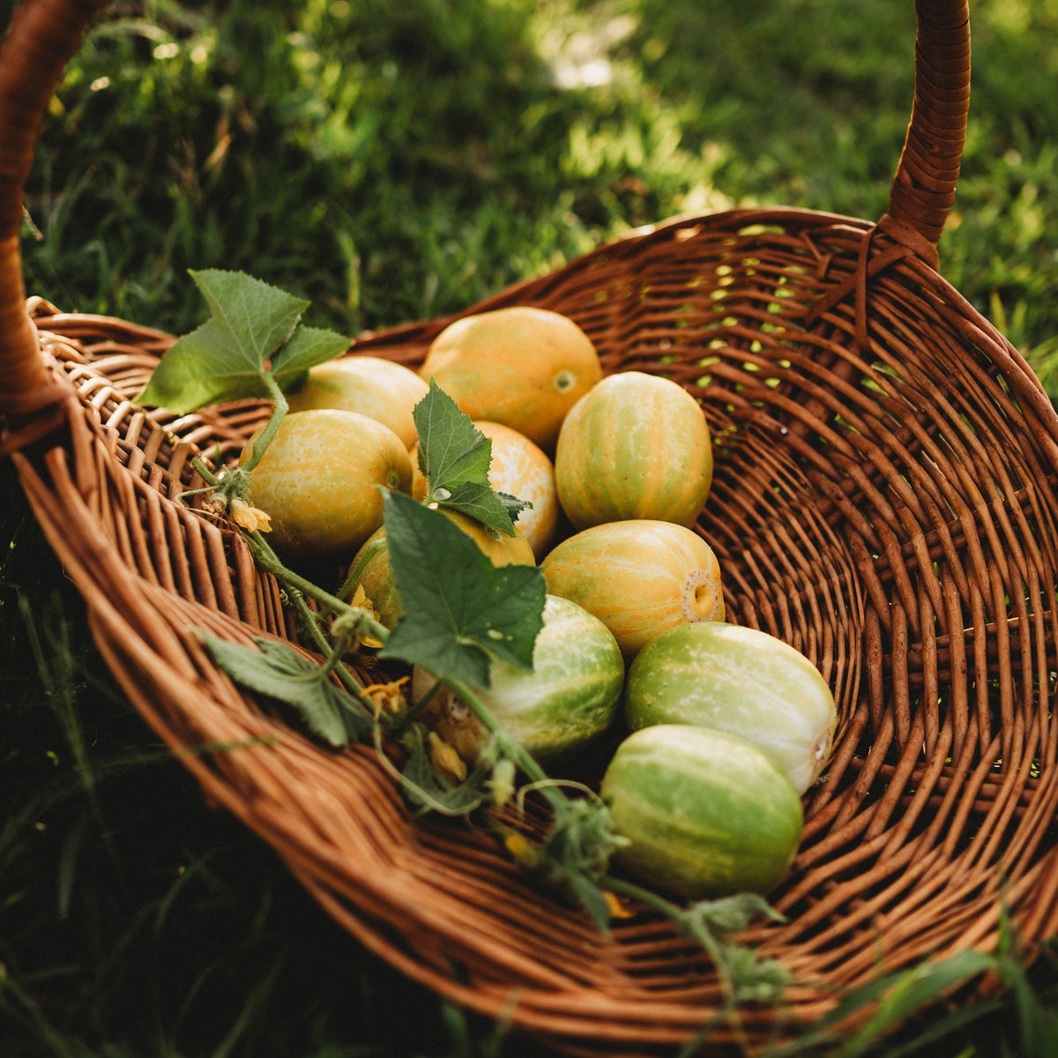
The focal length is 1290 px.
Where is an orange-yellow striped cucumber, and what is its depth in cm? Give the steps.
Position in the image: (638, 577)
Endpoints: (540, 562), (723, 592)
Span in the image = sqrt((723 - 540)**2 + (592 - 562)**2) = 185 px
Physical span ~ 8.4 cm
Distance = focal length * physical span / span in the image = 1290 * 8.4 / 185 = 58.6 cm
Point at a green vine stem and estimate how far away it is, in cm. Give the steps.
Position in the image: (269, 424)
Endpoints: (248, 473), (279, 383)
Span in the image = sqrt((279 - 248)**2 + (473 - 383)**2) = 95 px
Physical span ~ 4.2 cm
Distance = focal length * physical span / span in the image = 1290 * 4.2 / 95 = 57.0 cm
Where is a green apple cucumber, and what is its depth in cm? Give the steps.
Position in the image: (736, 693)
Endpoints: (637, 655), (834, 729)
Span in the image = sqrt((834 - 637)**2 + (729 - 655)**2) = 210 px
Physical span ~ 8.7 cm
Distance = focal length * physical span / span in the image = 1290 * 8.7 / 210 = 53.4 cm
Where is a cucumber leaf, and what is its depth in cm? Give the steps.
Position in the image: (238, 345)
Endpoints: (137, 398), (308, 302)
Span in the image = sqrt((308 - 137)**2 + (398 - 302)**2) = 196 px
Physical span ~ 9.1 cm
Distance = focal length * physical span / span in the image = 1290 * 9.1 / 196 = 59.9 cm
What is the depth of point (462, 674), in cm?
47.8
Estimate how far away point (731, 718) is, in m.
0.525
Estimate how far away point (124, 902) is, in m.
0.486
